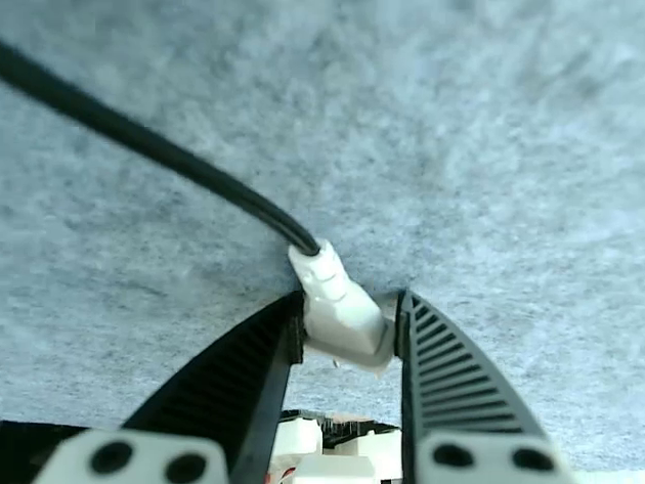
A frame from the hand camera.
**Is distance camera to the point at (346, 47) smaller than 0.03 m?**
No.

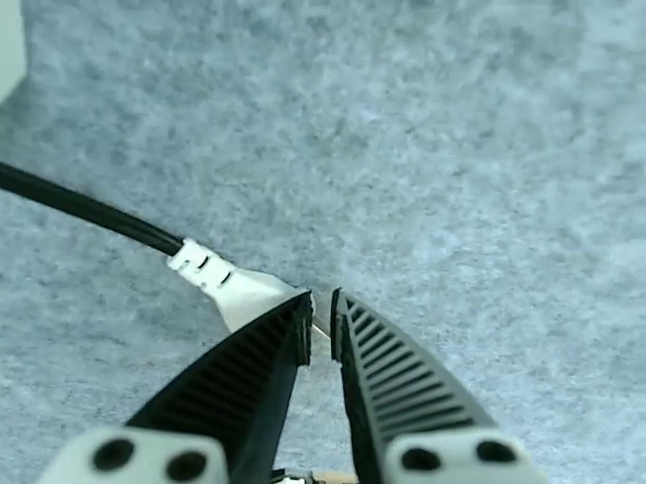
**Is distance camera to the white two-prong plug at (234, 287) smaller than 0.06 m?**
No.

